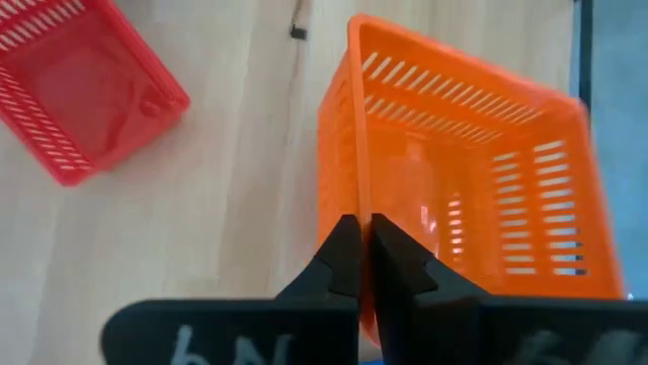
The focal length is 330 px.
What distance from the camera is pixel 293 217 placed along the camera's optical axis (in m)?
0.33

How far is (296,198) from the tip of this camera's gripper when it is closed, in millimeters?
228

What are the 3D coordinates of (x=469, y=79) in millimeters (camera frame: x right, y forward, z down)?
(81, 177, -56)

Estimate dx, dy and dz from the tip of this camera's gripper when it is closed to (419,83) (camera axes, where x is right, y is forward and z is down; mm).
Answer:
(44, 71, -73)

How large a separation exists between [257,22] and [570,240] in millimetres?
327

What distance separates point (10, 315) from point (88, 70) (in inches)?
8.71

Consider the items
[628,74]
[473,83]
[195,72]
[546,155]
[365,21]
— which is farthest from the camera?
[628,74]

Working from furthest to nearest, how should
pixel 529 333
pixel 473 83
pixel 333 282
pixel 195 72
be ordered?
pixel 195 72 → pixel 473 83 → pixel 333 282 → pixel 529 333

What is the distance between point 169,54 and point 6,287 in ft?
0.81

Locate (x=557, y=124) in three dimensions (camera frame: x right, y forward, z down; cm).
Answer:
(14.8, 20.1, -3.6)

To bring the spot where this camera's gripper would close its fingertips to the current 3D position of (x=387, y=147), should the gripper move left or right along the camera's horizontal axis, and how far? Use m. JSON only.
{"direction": "right", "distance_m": 0.032}

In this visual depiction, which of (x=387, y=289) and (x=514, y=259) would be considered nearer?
(x=387, y=289)

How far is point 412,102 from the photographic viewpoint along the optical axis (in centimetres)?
19.6

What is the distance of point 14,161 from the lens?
27.6cm

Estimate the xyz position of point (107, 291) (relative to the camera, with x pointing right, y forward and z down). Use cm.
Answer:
(-19.3, 28.8, 9.9)

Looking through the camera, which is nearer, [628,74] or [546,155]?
[546,155]

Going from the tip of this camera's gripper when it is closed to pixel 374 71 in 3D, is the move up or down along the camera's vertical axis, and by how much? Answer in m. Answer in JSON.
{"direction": "up", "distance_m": 0.076}

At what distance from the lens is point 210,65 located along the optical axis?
320mm

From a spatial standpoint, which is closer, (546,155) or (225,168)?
(546,155)

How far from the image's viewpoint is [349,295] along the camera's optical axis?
5.9 centimetres

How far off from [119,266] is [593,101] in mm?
1966

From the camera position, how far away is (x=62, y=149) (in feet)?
0.89

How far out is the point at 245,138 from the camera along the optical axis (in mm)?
325

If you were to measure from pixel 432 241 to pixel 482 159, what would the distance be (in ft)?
0.24

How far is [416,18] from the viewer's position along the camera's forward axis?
14.93 inches

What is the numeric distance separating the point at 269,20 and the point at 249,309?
0.36 m

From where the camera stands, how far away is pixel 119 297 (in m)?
0.29
